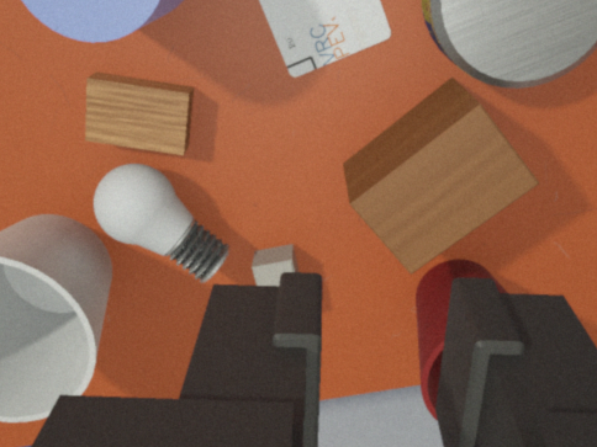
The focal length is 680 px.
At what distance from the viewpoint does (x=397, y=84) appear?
346 mm

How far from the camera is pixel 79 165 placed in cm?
36.4

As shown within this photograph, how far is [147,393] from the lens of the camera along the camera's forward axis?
422 millimetres

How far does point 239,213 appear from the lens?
0.37 metres

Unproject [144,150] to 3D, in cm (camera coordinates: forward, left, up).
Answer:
(36.1, 8.2, 3.9)

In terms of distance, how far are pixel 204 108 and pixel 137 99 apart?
1.39 inches

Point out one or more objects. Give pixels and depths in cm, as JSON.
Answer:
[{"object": "can", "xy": [521, 8], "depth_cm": 29.8}, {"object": "bulb", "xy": [156, 219], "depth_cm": 33.7}, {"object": "cup", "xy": [11, 319], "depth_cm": 37.7}, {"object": "block", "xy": [434, 176], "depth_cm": 29.9}, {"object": "card", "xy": [316, 1], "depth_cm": 33.0}]

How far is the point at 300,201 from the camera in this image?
0.37 metres

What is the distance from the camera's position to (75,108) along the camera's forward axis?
0.35m

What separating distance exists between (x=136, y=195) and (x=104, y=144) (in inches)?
1.86

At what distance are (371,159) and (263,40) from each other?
81 mm

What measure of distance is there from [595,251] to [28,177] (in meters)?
0.32

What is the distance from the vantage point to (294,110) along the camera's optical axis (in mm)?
352

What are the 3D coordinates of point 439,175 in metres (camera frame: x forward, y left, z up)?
(0.298, -0.062, 0.021)

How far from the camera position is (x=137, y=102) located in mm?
334
